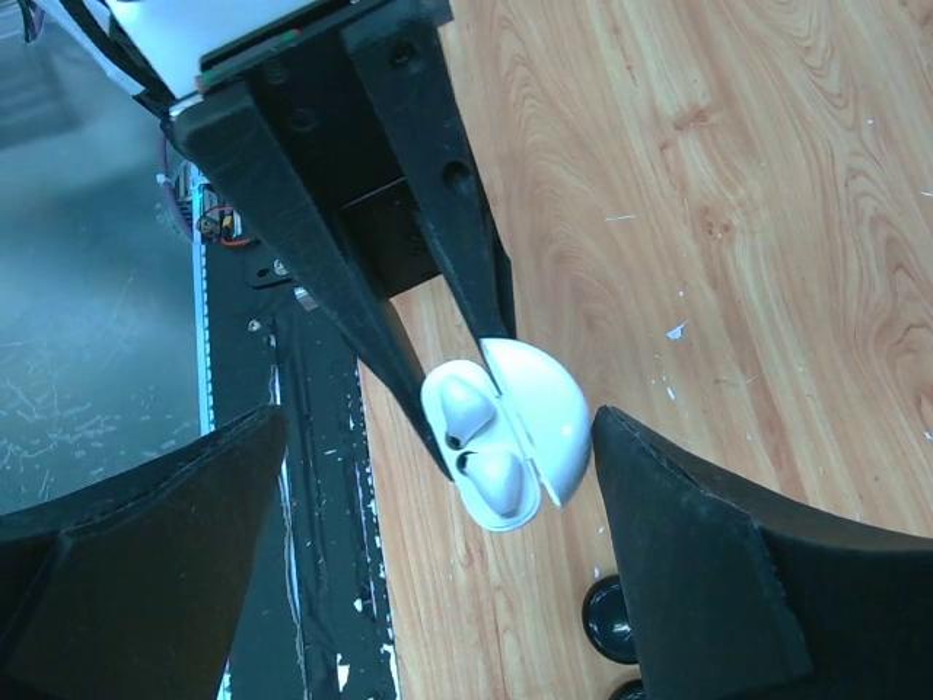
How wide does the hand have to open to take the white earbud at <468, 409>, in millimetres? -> ~13 millimetres
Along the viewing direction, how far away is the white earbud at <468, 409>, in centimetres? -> ~14.9 centimetres
